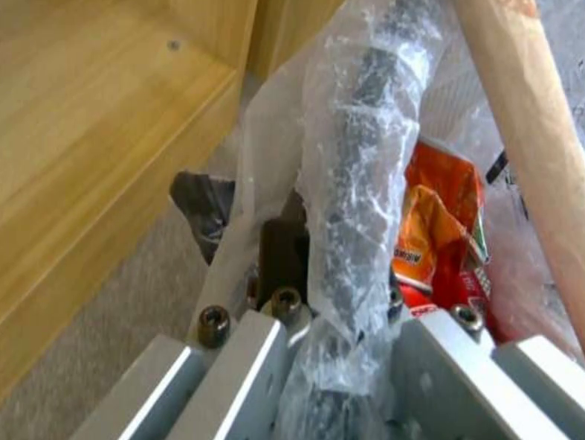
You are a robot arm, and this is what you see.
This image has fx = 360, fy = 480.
Operator: How far does point [113, 144] lie from the point of view of this shot?
Robot: Roughly 353 mm.
Operator: Range to point [191, 21]?
Robot: Somewhere near 445 mm.
Operator: Order point [256, 51] and point [53, 176] by distance to the camera: which is closest?
Robot: Should be point [53, 176].
Operator: What's the straight distance from point [193, 91] over to point [111, 191]?
Robot: It comes to 133 mm.
